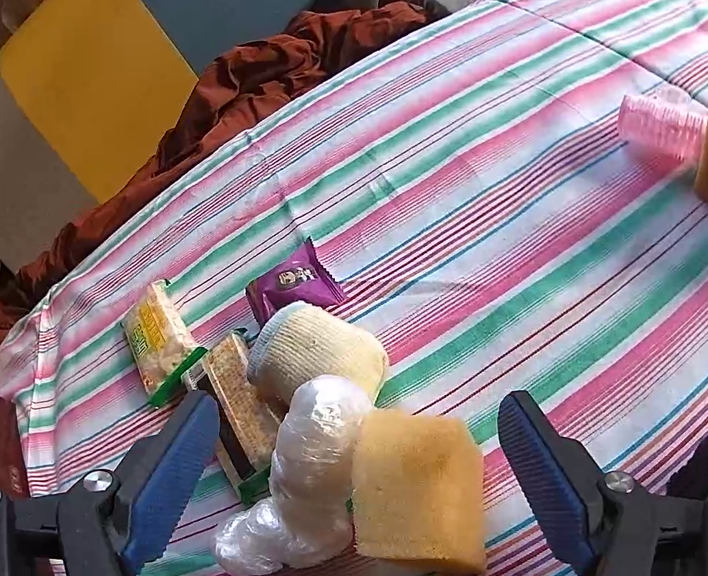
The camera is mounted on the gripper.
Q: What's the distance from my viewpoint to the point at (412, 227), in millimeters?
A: Around 274 mm.
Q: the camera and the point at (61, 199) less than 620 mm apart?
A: No.
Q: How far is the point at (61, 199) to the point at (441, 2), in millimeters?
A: Around 938 mm.
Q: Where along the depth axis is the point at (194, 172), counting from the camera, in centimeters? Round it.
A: Around 43 cm.
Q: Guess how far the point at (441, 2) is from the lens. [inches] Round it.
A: Around 19 in.
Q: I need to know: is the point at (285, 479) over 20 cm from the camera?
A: No.
